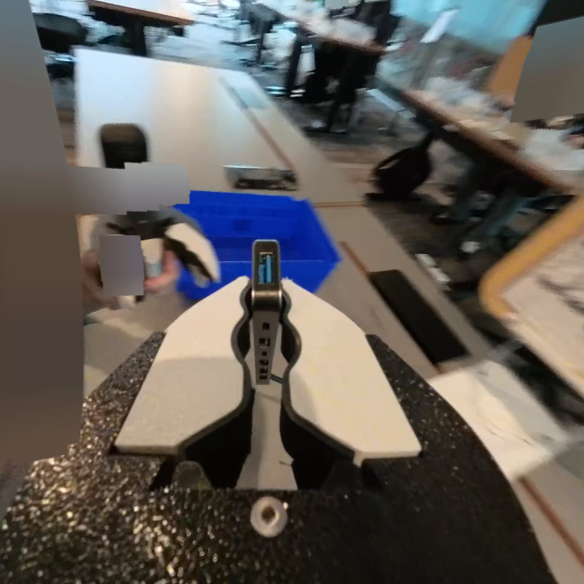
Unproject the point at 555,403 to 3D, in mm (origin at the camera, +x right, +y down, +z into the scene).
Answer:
(1145, 495, 1433)

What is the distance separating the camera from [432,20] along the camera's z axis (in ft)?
14.425

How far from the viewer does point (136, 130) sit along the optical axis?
0.929 feet

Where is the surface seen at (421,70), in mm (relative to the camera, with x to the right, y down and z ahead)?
(1811, -3156, 4701)

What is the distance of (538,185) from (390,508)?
200.9 centimetres

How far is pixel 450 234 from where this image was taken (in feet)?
8.295

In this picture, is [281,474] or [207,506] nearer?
[207,506]

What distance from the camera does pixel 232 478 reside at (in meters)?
0.372

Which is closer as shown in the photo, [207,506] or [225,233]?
[207,506]

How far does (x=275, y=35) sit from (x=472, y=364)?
5.850m

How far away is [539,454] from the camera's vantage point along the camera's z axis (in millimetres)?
527

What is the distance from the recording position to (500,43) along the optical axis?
12.358 feet

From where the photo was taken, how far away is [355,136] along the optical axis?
11.801 feet

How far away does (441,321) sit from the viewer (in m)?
0.696

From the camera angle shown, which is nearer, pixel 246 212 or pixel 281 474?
pixel 281 474

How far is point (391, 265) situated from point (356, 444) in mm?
773

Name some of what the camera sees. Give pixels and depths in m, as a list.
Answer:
- slim grey USB hub (266, 262): 0.109 m

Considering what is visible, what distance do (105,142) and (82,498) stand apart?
0.311 metres
